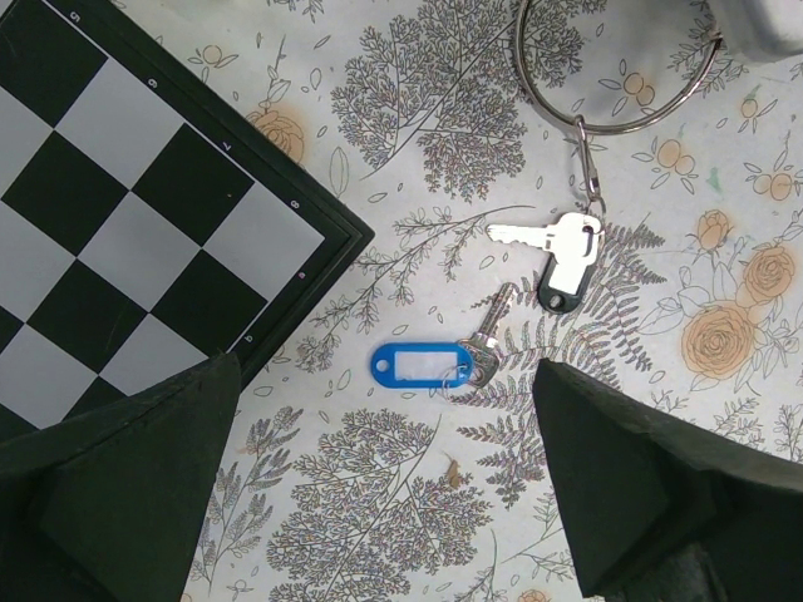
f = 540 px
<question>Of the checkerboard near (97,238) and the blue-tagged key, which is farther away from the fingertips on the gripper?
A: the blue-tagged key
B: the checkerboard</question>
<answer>B</answer>
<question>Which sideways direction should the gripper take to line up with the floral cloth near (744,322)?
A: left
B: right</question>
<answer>B</answer>
